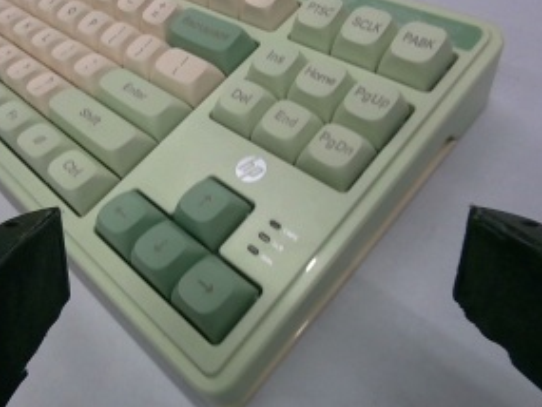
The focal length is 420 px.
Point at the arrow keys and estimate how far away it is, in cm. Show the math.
Pixel: (181, 246)
Endpoints: (145, 276), (184, 234)
Size in the image = sqrt((184 - 145)^2 + (276 - 234)^2) = 57 px
True size ≈ 1.6 cm
Distance = focal length * true size / size in the image = 420 * 1.6 / 57 = 11.8 cm
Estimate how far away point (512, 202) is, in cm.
13.6
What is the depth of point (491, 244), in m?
0.08
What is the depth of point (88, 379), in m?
0.13
